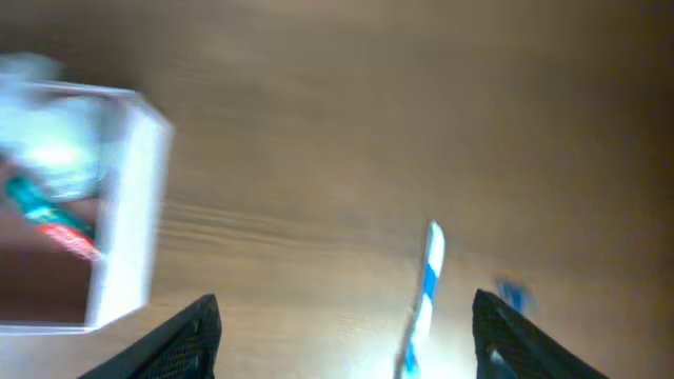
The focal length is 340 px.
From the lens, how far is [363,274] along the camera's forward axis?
1.236 ft

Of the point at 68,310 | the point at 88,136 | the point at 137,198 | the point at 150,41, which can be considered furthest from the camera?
the point at 150,41

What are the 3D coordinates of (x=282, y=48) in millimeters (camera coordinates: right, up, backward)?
(-60, 164, -400)

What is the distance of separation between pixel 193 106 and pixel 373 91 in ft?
0.678

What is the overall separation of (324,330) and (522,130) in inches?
13.34

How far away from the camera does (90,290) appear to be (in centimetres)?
33.9

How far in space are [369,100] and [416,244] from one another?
0.177 m

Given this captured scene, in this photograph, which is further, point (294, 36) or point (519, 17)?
point (519, 17)

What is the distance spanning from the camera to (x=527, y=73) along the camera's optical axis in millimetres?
437

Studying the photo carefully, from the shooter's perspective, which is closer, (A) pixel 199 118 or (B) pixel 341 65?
(A) pixel 199 118

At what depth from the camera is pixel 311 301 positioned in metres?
0.366

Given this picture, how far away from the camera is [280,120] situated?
1.274 ft

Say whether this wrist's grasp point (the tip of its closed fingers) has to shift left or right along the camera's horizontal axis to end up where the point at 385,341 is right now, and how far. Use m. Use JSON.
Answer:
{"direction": "right", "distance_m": 0.057}

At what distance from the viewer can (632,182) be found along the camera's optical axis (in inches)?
17.14

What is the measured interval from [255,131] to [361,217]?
0.153 m

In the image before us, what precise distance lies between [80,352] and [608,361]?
0.579 meters

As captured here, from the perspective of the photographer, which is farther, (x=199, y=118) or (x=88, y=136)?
(x=199, y=118)

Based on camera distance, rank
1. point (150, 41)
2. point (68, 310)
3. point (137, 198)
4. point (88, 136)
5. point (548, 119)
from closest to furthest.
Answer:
point (88, 136)
point (137, 198)
point (68, 310)
point (150, 41)
point (548, 119)

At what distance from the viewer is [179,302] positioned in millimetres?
349

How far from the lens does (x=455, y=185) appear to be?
404 mm

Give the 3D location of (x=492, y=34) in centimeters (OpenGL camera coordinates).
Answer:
(20.5, 19.9, -43.9)

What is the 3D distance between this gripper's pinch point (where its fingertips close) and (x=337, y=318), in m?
0.292

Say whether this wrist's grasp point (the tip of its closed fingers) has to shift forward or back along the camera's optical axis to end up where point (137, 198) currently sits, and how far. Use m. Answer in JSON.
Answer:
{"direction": "forward", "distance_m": 0.200}

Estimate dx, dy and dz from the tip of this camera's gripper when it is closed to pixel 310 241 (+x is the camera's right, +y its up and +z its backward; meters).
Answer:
(-0.026, -0.023, -0.279)

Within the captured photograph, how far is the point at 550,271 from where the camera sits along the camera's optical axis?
0.405 m

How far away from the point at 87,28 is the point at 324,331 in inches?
16.57

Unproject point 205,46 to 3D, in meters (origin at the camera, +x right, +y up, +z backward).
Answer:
(-0.146, 0.162, -0.389)
